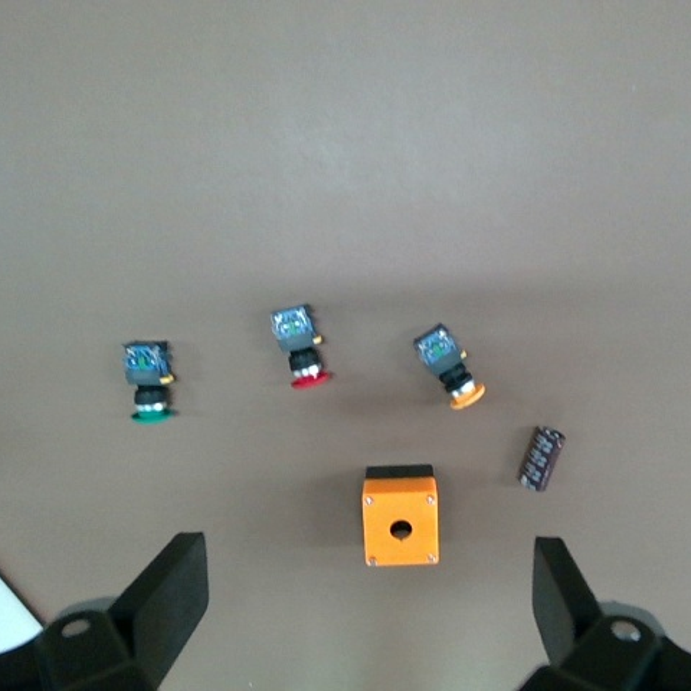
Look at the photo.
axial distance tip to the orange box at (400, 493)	36.1 cm.
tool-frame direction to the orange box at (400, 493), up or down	Down.
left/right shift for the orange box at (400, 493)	Right by 0.3 cm.
